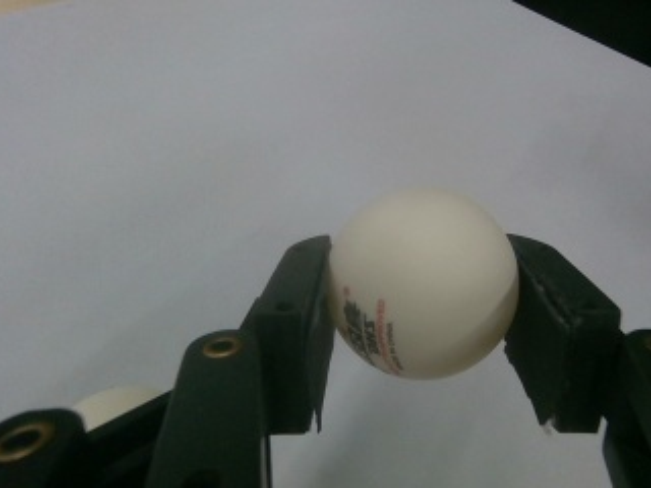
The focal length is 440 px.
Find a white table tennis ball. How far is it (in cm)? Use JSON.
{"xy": [424, 269], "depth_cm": 6.5}
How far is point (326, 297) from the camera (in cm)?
8.5
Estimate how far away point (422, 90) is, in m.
0.290
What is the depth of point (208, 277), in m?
0.179
